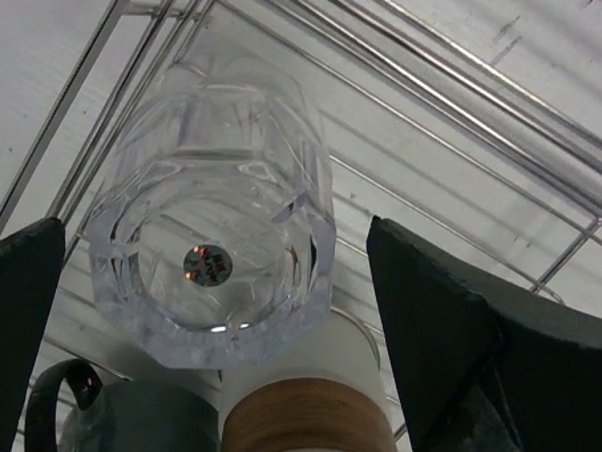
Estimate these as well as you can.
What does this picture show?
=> A clear faceted cup lies in a metal wire rack beside a dark mug and a pale cup with a brown part, with black gripper fingers at the edges.
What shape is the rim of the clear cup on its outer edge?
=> Its outer edge is a polygon with several flat sides, roughly octagonal.
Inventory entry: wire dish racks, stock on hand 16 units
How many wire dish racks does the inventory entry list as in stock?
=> The entry lists 16 units in stock.
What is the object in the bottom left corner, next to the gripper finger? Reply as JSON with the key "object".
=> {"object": "dark mug"}
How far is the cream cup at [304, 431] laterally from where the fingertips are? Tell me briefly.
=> From here, 30 millimeters right.
